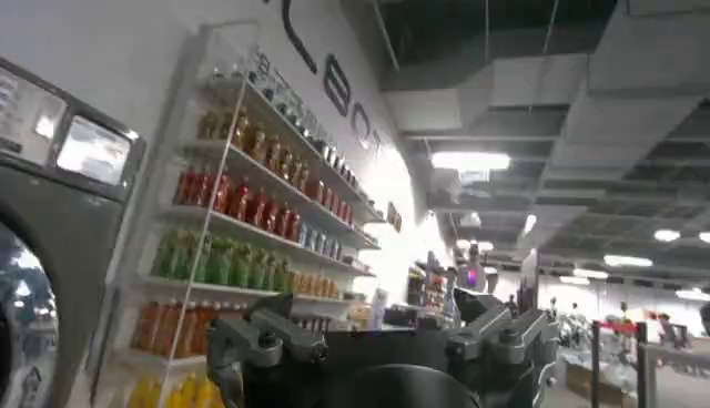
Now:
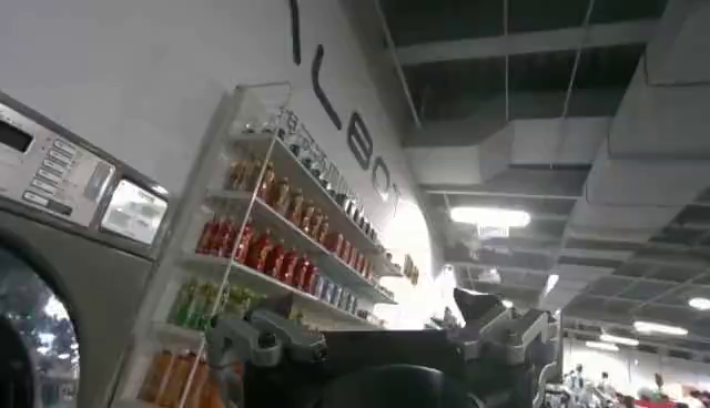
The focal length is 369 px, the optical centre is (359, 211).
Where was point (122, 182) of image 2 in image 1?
[76, 118]
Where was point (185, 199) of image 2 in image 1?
[157, 147]
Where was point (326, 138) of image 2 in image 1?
[301, 82]
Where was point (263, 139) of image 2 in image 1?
[233, 83]
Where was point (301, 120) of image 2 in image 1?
[273, 64]
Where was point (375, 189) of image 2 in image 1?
[355, 135]
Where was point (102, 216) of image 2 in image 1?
[58, 155]
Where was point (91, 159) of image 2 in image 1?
[37, 92]
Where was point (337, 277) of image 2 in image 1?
[320, 225]
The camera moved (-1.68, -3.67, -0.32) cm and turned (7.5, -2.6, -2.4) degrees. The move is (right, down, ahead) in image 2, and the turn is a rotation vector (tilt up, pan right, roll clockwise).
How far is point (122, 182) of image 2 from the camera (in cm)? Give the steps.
Match in image 1: (76, 118)
Lens distortion: small
With the camera's turn undone = (76, 118) rotated by (-7.5, 2.6, 2.4) degrees = (111, 159)
Disparity in y = 159 - 182 = -23 px
Pixels from centre = 159 - 211 = -52 px
Depth = (focal length × move down - pixels from centre × move ahead) / disparity = (369 × (-3.67) - (-52) × (-0.32)) / (-23) = (-1354.23 - 16.64) / (-23) = -1370.87 / (-23) = 59.6 cm
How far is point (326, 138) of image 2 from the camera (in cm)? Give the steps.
Match in image 1: (301, 82)
Lens distortion: small
With the camera's turn undone = (301, 82) rotated by (-7.5, 2.6, 2.4) degrees = (324, 133)
Disparity in y = 133 - 138 = -5 px, too small to triangulate
Depth ≈ 303.1 cm
